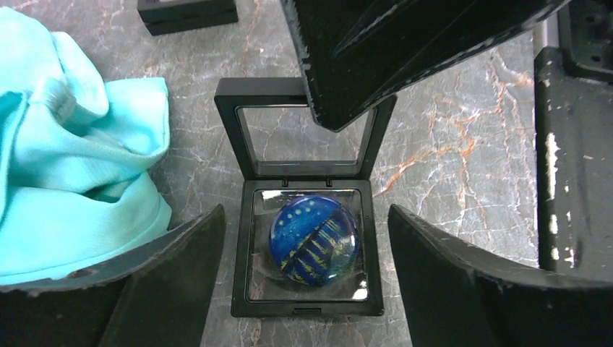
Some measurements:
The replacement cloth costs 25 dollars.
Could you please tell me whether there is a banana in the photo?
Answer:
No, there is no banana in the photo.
Is the gap between the camera and the spot near x=314, y=238 smaller than 20 centimeters?
Answer:
Yes
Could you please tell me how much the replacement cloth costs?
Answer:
25 dollars
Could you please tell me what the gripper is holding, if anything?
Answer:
Nothing visible
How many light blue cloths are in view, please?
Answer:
There is one light blue cloth.
